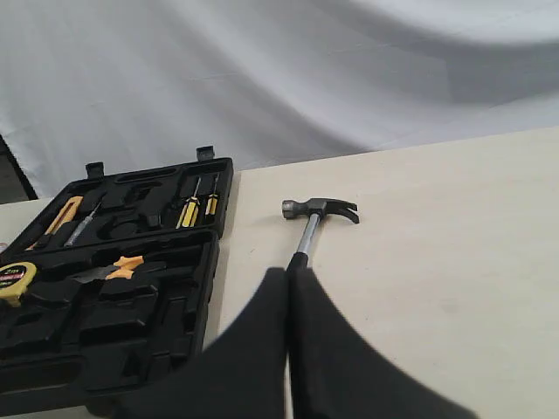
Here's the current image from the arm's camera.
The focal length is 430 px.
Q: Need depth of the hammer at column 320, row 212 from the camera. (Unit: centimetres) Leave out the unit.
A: 52.6
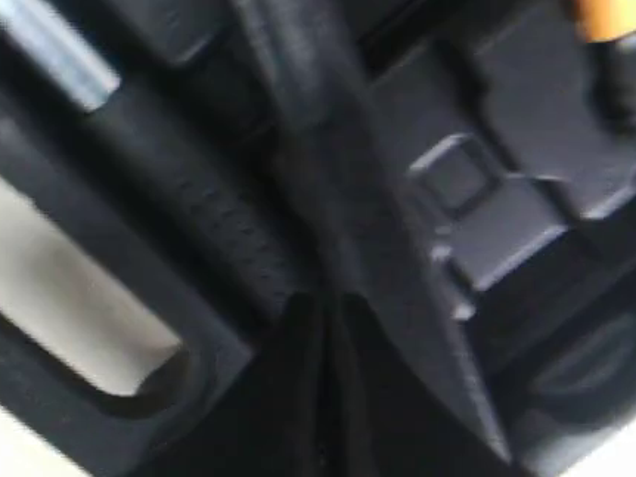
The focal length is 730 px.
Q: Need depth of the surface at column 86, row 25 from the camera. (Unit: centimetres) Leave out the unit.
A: 13.7
